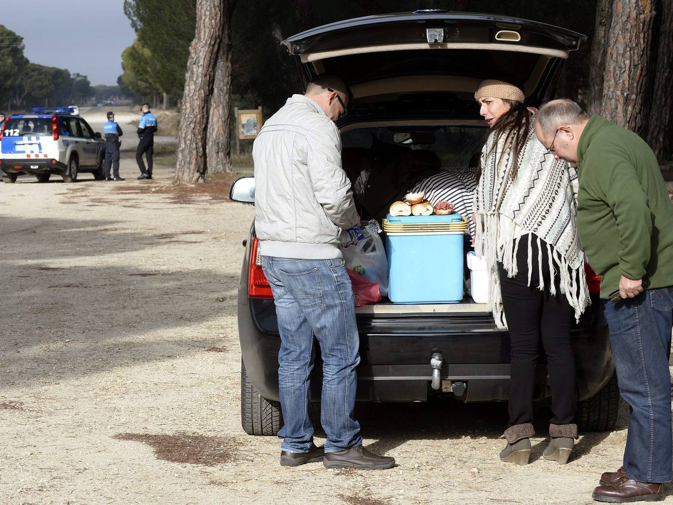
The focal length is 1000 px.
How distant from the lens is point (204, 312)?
8.49m

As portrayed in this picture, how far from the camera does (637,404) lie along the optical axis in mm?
4011

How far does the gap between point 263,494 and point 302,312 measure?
797 mm

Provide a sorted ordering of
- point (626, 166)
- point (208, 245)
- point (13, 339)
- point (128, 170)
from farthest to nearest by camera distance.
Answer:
point (128, 170) > point (208, 245) > point (13, 339) > point (626, 166)

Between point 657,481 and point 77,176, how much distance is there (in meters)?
28.0

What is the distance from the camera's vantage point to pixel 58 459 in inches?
184

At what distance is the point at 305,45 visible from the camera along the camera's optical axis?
4.52 meters

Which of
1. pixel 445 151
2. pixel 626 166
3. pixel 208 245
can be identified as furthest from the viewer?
pixel 208 245

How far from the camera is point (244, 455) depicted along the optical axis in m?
4.76

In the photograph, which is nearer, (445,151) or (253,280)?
(253,280)

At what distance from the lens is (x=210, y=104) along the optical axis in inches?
934

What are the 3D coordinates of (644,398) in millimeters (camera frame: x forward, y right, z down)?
(3989, 1234, 585)

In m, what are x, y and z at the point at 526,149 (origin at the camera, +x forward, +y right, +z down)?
(4.35, 0.83, -0.45)

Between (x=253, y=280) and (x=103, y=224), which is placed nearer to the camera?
(x=253, y=280)

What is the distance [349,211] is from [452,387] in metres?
0.93

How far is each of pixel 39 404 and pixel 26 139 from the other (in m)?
20.0

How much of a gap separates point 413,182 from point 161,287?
15.7ft

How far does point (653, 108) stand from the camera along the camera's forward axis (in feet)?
84.8

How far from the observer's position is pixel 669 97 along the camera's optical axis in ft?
84.7

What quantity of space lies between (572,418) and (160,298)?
17.8ft

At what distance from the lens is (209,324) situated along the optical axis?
316 inches

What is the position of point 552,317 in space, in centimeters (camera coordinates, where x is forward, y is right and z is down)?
(435, 94, 28)

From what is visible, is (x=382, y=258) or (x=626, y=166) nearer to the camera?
(x=626, y=166)
